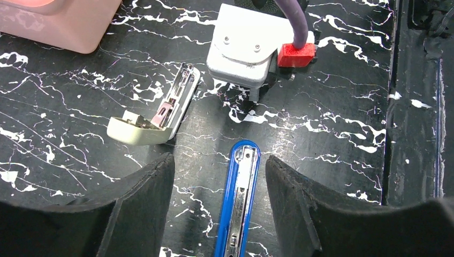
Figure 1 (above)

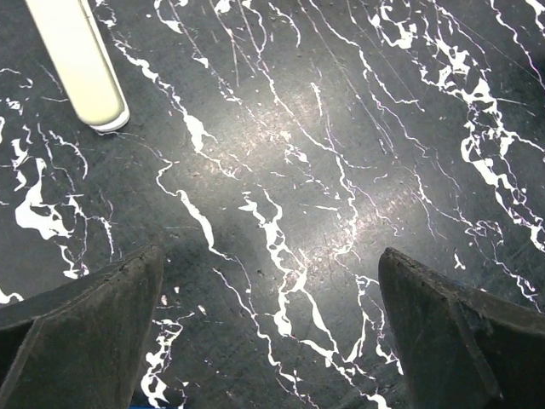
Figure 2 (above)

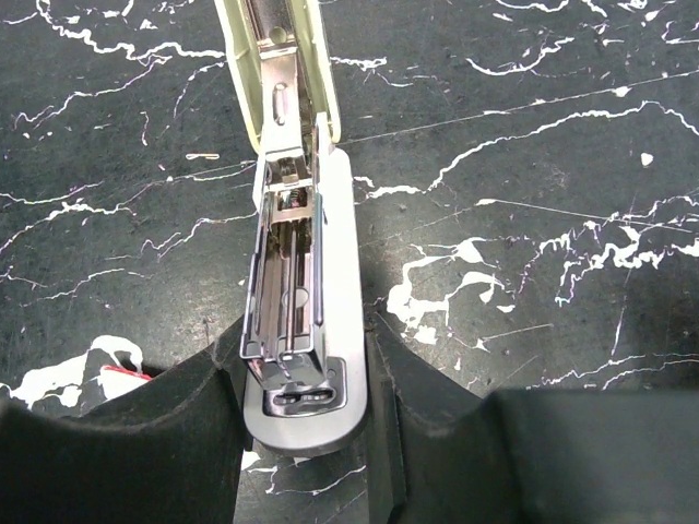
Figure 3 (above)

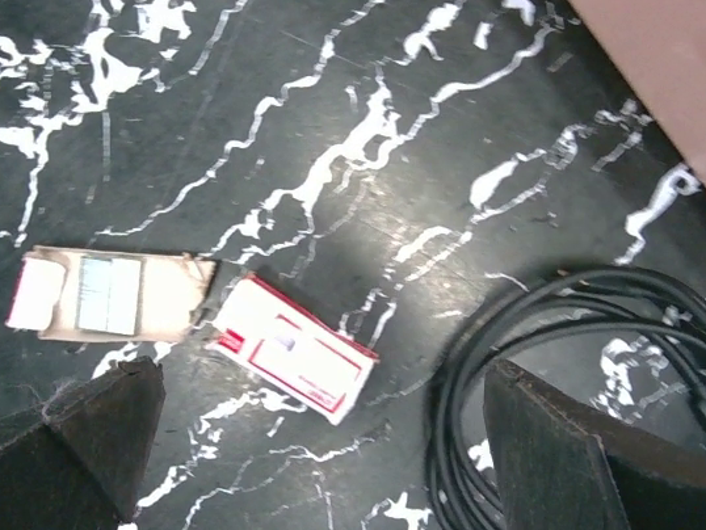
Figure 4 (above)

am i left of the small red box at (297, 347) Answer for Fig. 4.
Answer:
No.
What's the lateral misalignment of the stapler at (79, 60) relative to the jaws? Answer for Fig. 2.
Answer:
Roughly 11.6 centimeters left.
